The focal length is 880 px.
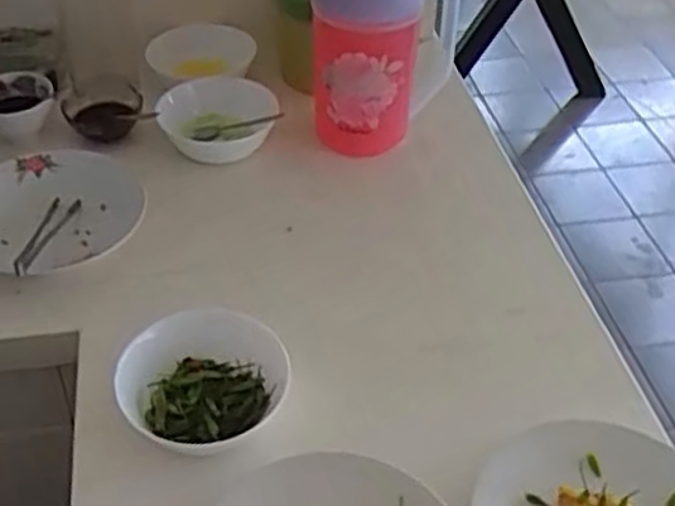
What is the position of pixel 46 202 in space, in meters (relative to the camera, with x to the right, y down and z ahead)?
(-0.320, -0.055, 0.945)

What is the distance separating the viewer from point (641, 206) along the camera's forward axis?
7.093 ft

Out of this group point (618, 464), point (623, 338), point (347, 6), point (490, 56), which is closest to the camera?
point (618, 464)

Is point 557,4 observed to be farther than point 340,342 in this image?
Yes

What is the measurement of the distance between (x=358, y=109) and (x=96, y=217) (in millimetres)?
314

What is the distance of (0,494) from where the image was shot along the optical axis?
1023 mm

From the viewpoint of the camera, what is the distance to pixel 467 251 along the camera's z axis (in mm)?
905

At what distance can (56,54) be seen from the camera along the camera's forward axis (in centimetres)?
105.7

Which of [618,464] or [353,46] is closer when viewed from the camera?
[618,464]

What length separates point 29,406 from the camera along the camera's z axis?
0.904m

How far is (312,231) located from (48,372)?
30.6 cm

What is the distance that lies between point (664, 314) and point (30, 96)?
1426 mm

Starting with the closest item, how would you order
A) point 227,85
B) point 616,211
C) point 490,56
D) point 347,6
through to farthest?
point 347,6 → point 227,85 → point 616,211 → point 490,56

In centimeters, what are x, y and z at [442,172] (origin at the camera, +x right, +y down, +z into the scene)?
(11.7, -9.0, 98.3)

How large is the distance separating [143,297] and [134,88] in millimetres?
300

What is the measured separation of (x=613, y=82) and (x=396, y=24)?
1819 millimetres

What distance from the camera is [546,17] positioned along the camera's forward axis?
2351 millimetres

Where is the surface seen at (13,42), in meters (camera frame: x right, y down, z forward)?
(-0.400, -0.260, 1.057)

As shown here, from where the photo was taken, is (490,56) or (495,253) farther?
(490,56)

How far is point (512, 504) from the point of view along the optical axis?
27.45 inches

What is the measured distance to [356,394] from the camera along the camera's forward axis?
2.687 ft

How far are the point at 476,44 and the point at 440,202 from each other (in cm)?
154.7

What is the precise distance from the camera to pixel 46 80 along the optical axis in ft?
3.388
